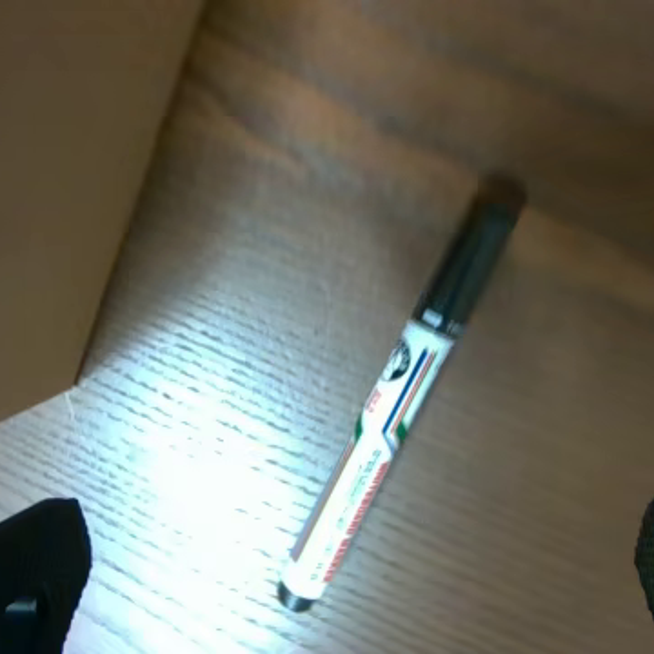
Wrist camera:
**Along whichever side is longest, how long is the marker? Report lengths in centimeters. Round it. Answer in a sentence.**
The actual length of the marker is close to 15 cm.

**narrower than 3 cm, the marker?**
yes

